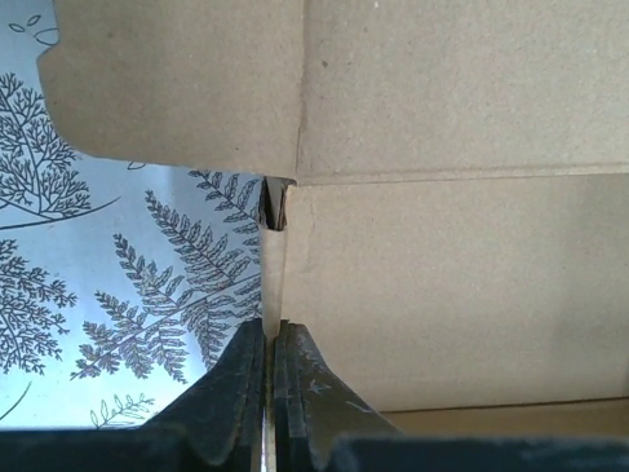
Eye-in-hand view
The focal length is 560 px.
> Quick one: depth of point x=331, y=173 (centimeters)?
10.5 centimeters
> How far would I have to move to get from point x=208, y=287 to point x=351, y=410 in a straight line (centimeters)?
12.1 centimeters
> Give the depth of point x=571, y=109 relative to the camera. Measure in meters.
0.110 meters
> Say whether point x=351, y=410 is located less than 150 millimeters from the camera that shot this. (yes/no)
yes
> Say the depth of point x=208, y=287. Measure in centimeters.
19.6 centimeters
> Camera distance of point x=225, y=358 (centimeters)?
10.9 centimeters
